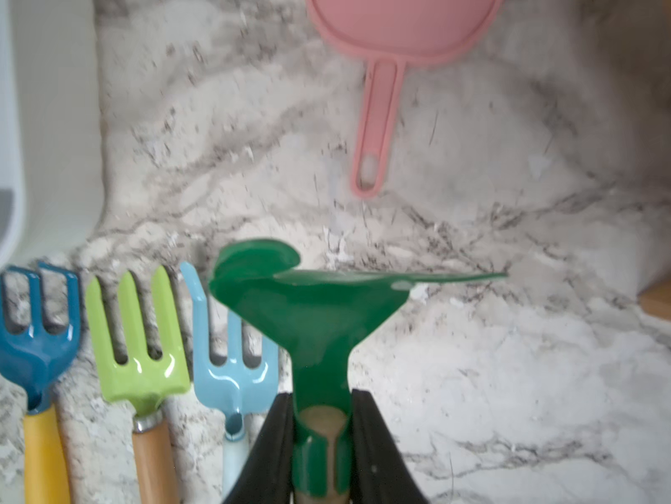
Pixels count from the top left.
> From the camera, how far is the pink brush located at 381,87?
18.0 cm
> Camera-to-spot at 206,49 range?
18.0 cm
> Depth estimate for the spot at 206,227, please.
19.3 cm
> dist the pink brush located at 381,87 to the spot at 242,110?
9.2 cm
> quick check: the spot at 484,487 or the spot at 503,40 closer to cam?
the spot at 503,40
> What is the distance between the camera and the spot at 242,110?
18.4 cm
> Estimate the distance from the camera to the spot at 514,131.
18.6 cm
